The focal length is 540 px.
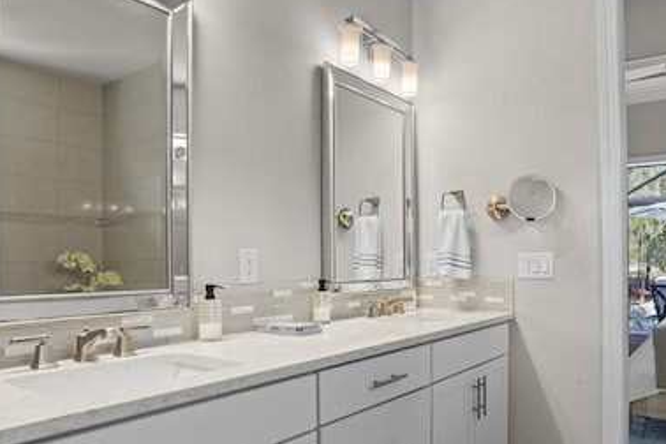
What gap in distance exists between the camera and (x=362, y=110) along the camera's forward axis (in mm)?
2581

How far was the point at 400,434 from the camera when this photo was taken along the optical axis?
168 cm

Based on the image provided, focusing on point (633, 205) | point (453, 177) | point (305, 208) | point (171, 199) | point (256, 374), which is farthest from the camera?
point (633, 205)

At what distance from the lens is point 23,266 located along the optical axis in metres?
1.48

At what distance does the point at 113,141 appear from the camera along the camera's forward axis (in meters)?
1.71

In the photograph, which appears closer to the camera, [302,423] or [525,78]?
[302,423]

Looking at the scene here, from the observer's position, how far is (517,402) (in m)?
2.45

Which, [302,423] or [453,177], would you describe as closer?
[302,423]

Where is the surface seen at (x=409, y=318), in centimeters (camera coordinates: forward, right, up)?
(245, 36, -45)

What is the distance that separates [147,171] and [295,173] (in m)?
0.65

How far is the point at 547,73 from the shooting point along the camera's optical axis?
97.8 inches

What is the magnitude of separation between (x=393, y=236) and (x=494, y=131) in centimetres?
72

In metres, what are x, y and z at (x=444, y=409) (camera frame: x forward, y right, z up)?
(1.92, 0.42, -0.70)

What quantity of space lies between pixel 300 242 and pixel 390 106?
3.02 ft

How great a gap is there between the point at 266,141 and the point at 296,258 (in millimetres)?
469

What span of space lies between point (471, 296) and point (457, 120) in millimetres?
907

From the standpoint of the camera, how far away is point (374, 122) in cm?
264

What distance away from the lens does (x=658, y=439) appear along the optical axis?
303cm

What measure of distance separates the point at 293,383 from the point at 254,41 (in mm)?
1348

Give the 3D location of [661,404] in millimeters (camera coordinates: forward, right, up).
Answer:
(2987, 2002, -1109)

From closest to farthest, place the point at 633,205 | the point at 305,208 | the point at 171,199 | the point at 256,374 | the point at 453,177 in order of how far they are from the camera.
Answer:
the point at 256,374 → the point at 171,199 → the point at 305,208 → the point at 453,177 → the point at 633,205

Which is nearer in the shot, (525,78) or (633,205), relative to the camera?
(525,78)

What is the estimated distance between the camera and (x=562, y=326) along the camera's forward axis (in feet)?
7.67
